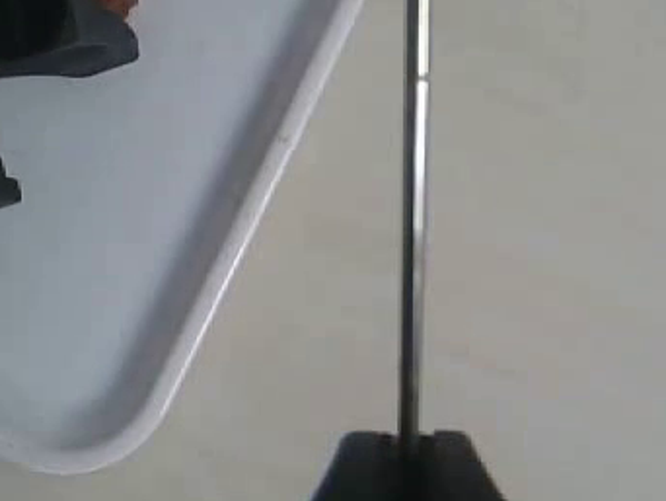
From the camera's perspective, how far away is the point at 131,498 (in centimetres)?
28.8

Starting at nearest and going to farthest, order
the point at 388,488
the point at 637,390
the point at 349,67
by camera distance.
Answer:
the point at 388,488 < the point at 637,390 < the point at 349,67

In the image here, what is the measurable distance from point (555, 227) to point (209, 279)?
0.105 m

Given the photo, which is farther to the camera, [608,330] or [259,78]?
[259,78]

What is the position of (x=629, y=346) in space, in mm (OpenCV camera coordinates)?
(87, 28, 276)

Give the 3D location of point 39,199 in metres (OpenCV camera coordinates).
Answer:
(-0.089, -0.016, 0.301)

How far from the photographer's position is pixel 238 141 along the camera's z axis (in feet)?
0.972

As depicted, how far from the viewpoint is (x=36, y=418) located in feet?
0.962

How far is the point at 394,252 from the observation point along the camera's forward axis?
28.7 centimetres

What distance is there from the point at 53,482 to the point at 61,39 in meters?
0.128

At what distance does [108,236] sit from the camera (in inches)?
11.70

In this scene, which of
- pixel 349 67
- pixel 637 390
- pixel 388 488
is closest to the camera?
pixel 388 488

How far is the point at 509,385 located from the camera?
279mm

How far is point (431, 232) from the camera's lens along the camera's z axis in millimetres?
286

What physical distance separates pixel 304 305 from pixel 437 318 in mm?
40

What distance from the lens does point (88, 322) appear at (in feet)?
0.967

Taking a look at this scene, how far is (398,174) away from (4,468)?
0.475ft

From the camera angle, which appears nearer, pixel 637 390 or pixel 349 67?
pixel 637 390

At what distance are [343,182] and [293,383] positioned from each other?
62 mm

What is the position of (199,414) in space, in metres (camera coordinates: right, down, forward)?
(-0.039, 0.048, 0.288)

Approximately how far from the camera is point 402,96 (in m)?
0.292

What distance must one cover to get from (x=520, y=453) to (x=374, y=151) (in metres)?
0.099
